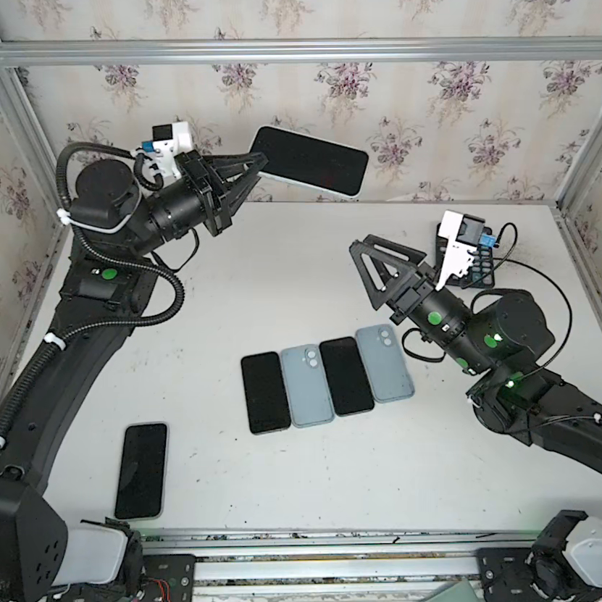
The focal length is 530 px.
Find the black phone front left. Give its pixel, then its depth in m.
(140, 494), 0.807 m
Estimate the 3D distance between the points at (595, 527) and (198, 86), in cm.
98.7
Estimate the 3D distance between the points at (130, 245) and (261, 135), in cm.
23.1
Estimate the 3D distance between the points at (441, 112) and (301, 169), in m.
0.597
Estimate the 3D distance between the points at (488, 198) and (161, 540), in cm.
100.7
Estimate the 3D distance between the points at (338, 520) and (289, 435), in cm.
15.3
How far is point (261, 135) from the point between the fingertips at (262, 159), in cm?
3.9
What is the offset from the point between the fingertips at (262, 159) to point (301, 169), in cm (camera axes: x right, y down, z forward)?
4.9, 1.4, -0.4
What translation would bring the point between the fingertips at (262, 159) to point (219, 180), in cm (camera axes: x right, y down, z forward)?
-4.6, 3.3, -4.2
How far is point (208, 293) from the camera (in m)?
1.073
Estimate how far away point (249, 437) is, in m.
0.885
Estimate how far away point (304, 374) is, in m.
0.952
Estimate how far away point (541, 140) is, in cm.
117.3
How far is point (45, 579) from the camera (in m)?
0.437
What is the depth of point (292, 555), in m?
0.776
